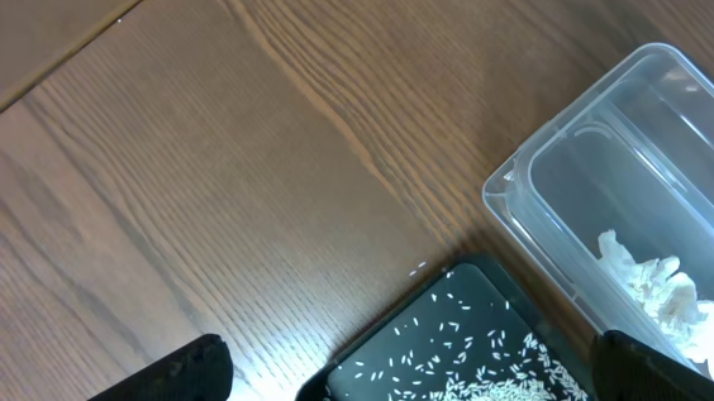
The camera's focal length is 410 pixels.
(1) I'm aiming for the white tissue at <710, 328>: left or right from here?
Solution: The answer is right.
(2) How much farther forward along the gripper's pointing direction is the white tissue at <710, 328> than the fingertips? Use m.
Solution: I'd say 0.159 meters.
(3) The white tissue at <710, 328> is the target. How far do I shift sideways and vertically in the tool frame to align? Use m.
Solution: It's 0.222 meters to the right and 0.136 meters down.
